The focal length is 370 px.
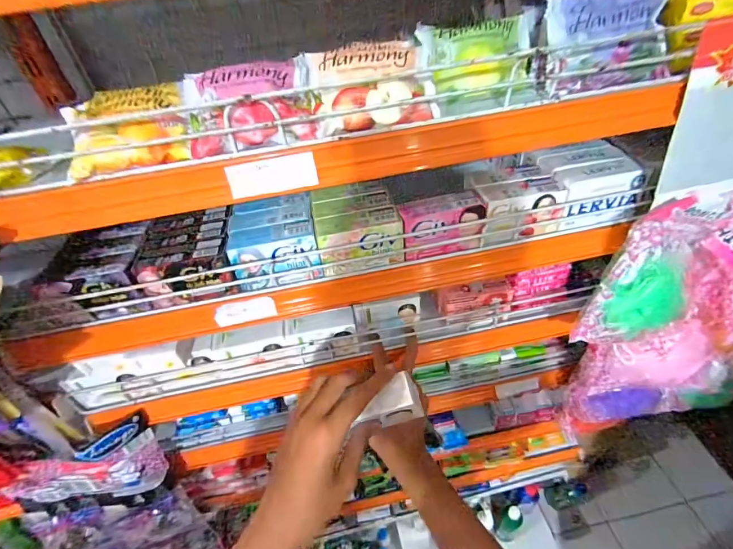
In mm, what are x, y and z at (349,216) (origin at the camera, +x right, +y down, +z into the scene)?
(-18, -62, 392)

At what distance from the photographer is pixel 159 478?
0.532 m

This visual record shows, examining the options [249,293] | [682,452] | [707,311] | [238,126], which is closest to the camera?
[238,126]

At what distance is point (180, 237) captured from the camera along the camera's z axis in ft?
1.304

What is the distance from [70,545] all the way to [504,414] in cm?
75.1

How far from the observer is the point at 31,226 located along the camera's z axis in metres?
0.301

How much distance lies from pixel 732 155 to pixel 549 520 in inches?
49.25

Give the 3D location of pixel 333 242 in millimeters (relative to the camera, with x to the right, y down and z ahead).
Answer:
(-34, -33, 379)

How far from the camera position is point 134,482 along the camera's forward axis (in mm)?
513

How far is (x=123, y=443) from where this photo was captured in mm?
474

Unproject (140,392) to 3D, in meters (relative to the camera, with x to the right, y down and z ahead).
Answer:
(-0.303, 0.157, 0.487)

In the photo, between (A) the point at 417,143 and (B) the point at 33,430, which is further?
(B) the point at 33,430

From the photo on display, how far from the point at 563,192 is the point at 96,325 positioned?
0.518 metres

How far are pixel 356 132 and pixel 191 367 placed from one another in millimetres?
365

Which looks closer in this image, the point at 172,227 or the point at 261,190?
the point at 261,190

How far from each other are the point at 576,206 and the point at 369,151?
25.5 centimetres

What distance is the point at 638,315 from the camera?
1.424 ft

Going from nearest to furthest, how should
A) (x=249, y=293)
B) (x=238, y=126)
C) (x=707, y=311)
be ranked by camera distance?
(x=238, y=126) < (x=249, y=293) < (x=707, y=311)

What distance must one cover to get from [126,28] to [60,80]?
12.2 cm

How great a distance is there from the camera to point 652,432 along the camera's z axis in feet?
4.297

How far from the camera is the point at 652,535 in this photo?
3.861 feet

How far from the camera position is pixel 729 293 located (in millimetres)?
435

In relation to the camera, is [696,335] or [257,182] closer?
[257,182]
